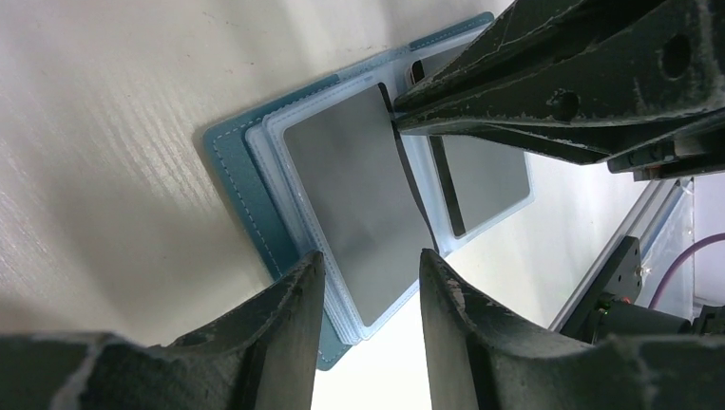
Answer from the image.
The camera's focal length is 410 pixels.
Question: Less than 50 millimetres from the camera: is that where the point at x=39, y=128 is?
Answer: No.

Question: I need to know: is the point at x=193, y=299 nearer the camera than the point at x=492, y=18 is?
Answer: Yes.

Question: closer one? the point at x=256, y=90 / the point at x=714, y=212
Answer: point at x=256, y=90

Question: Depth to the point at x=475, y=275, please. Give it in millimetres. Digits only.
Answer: 235

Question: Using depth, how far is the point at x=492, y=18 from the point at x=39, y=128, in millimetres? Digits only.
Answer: 198

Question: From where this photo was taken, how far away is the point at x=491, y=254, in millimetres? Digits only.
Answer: 242

